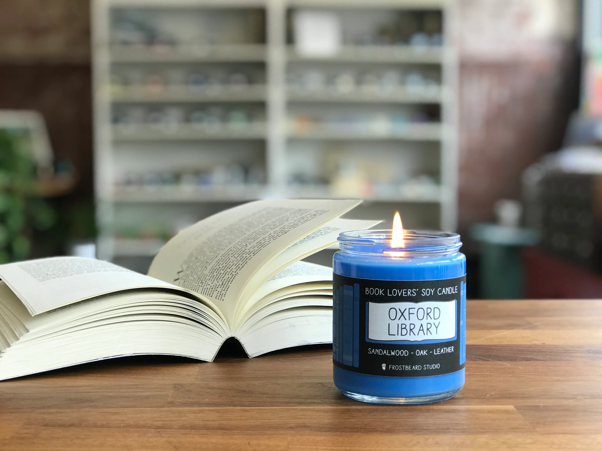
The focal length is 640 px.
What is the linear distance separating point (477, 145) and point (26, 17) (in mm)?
2957

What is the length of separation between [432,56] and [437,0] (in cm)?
33

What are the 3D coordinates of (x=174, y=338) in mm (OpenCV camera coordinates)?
(-109, 98, 552)

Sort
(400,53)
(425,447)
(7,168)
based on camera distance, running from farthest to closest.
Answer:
1. (400,53)
2. (7,168)
3. (425,447)

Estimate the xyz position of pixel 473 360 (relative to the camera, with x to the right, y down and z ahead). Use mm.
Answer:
(149, 116, 554)

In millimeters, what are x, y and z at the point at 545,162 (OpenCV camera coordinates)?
(1583, -408, 4148)

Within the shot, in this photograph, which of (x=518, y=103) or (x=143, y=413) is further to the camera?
(x=518, y=103)

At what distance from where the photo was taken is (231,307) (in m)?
0.56

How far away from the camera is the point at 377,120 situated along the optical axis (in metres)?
4.01

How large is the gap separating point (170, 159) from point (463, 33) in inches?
80.2

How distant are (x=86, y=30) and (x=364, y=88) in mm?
1742

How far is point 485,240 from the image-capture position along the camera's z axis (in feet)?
12.9

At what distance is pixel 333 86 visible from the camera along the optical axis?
3.99m

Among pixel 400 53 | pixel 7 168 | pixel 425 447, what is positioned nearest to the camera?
pixel 425 447

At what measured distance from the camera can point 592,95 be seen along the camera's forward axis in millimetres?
3975

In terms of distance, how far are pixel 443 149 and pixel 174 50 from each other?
1.72 metres

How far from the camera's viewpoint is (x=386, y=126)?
13.0ft

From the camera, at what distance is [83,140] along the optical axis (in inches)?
156

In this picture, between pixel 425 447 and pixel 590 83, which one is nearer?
pixel 425 447

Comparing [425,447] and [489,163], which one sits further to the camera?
[489,163]

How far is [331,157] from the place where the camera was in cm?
414

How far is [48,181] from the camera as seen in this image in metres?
3.65

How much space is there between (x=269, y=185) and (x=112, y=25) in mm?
1360
